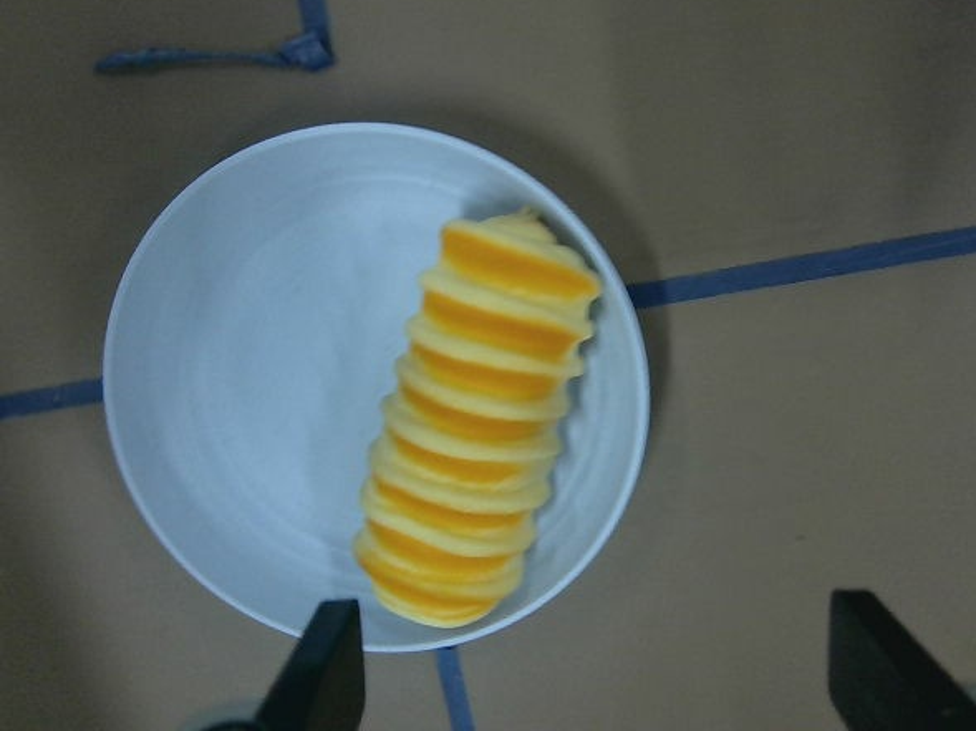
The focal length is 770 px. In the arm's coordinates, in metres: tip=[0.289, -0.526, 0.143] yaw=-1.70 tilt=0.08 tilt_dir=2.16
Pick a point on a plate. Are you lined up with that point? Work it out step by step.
Plate: at (267, 299)
Spot straight below the gripper: (586, 424)
Offset right in the image ≈ -0.123 m
Offset up in the image ≈ 0.051 m
Image right, in the arm's axes = (cos(yaw), sin(yaw)) = (cos(-1.70), sin(-1.70)) = (-0.129, -0.992)
Image up, in the arm's axes = (-sin(yaw), cos(yaw)) = (0.992, -0.129)
Move = offset right × image right + offset up × image up = -0.123 × (-0.129, -0.992) + 0.051 × (0.992, -0.129) = (0.066, 0.115) m
New position = tip + move = (0.289, -0.526) + (0.066, 0.115) = (0.355, -0.411) m
Distance to move = √(0.066² + 0.115²) = 0.133 m
Lined up (within 0.02 m)? 0.133 ≥ 0.02, so no
